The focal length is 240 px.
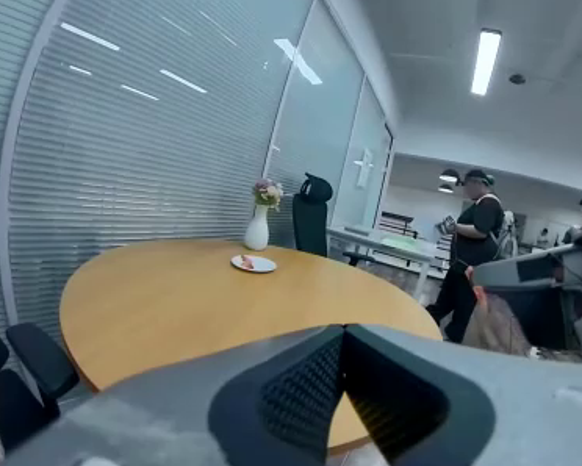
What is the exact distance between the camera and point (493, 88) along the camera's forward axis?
8.247 feet

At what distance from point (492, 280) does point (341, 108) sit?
6.664ft

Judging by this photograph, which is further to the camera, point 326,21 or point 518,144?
point 518,144

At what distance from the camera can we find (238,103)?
3.406ft

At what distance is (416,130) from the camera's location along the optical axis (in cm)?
343.7

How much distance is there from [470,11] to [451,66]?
3.647 feet

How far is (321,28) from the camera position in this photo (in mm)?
1300

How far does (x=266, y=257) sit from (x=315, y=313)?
0.440 metres

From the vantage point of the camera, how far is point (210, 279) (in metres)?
0.664

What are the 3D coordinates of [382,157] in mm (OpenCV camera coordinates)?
(1353, -1130, 3209)

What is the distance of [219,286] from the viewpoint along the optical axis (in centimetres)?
63.3

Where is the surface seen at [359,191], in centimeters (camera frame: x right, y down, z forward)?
(80.5, -48.9, 268.6)

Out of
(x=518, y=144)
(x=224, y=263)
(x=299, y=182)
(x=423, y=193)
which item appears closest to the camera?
(x=224, y=263)

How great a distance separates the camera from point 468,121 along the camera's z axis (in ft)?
9.750

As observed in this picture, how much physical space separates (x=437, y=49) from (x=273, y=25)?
294.7 centimetres

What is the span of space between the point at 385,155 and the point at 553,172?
9.370ft

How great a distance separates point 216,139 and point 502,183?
539.7 centimetres

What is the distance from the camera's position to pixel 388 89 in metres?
2.695

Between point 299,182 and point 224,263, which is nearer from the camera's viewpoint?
point 224,263

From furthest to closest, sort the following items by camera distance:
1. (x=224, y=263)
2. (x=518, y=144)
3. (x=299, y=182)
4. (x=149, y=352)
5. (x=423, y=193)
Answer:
(x=423, y=193) → (x=518, y=144) → (x=299, y=182) → (x=224, y=263) → (x=149, y=352)

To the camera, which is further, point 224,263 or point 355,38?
point 355,38

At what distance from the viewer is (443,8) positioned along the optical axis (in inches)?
63.26

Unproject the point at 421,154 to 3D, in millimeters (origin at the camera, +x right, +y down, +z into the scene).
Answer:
(2164, -1304, 3391)
